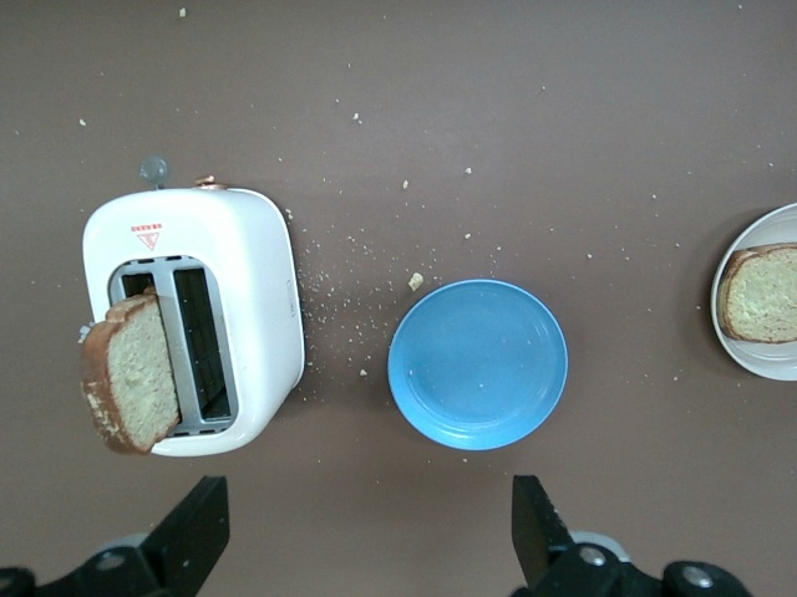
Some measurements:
> which direction does the toast slice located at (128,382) need to be dragged to reach the blue plate located at (477,360), right or left?
right
> Image-space vertical direction needed to move the toast slice onto the toaster: up or down?
up
> Toward which side of the frame must the blue plate located at (477,360) be moved to get to the toaster? Say left or right.
left
